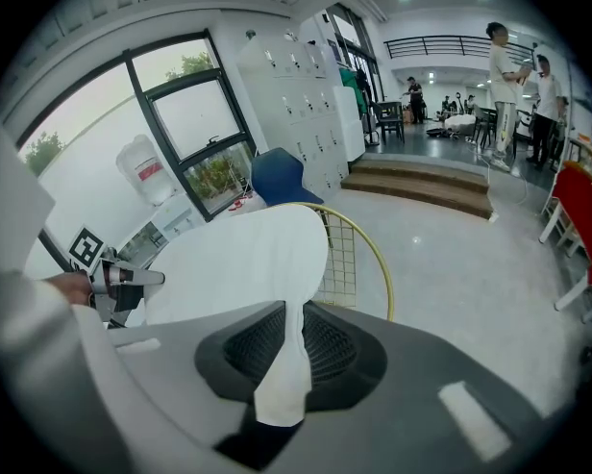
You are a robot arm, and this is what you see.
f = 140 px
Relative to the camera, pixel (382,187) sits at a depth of 1.46 metres.
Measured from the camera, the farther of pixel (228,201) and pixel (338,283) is pixel (228,201).
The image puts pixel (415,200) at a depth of 1.24 metres.
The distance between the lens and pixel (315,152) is 1.35 metres.
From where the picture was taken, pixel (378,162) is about 1.72 metres away.
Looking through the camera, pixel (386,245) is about 1.01 metres away.
